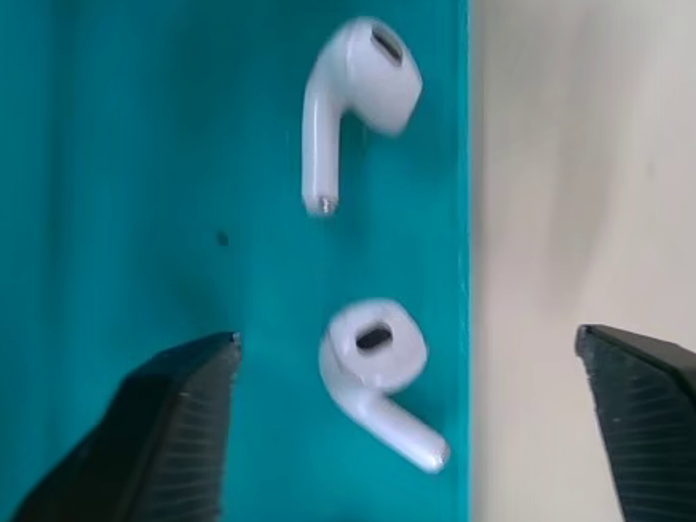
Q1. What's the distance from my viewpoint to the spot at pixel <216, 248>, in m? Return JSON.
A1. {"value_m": 0.118}

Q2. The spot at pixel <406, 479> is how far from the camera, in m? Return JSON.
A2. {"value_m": 0.120}

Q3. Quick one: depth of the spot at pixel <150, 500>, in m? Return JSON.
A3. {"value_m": 0.063}

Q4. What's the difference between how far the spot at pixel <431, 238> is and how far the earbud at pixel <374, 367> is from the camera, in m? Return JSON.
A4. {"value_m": 0.021}

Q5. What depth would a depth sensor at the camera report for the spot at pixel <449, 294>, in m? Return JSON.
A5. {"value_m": 0.128}

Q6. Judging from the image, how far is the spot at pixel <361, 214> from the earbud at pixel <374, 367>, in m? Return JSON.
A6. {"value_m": 0.032}

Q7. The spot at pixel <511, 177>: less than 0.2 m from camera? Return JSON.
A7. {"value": true}

